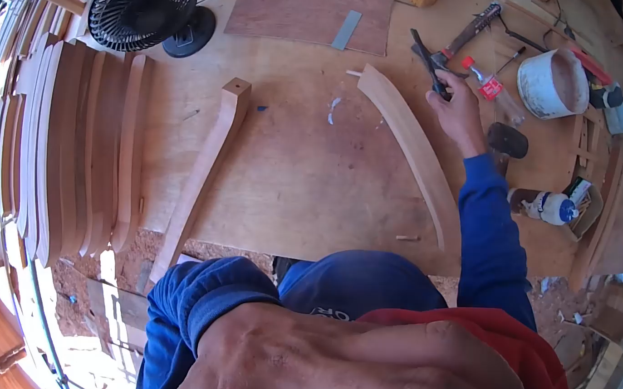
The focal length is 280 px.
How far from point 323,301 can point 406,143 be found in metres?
0.343

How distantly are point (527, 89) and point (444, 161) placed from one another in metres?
0.284

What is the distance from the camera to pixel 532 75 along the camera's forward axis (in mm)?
418

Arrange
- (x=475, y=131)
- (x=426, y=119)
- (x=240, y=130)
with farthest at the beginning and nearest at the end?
1. (x=240, y=130)
2. (x=426, y=119)
3. (x=475, y=131)

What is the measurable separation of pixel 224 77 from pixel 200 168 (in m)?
0.217

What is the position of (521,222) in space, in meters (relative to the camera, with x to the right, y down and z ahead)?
(0.495, 0.062, 0.516)

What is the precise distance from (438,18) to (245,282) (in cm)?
69.9

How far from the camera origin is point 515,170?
0.493 m

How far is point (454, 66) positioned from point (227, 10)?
0.537 metres

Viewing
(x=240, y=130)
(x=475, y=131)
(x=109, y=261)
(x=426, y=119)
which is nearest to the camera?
(x=475, y=131)

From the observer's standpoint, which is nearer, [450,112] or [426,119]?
[450,112]

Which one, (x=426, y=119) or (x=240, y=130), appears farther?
(x=240, y=130)

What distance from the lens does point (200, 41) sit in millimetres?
555

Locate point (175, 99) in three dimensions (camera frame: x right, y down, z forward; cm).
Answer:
(-32.1, -22.8, 58.2)

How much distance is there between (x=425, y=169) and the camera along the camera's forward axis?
0.504 metres

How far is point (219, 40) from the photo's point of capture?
1.830ft

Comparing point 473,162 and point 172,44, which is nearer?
point 473,162

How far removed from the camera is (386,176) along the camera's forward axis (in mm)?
560

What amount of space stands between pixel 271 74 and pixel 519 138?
0.559m

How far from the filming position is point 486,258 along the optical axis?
351mm

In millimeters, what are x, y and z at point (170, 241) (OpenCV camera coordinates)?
(-314, 103, 559)

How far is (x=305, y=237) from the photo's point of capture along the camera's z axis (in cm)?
58.6

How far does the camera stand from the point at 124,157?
1.850 feet
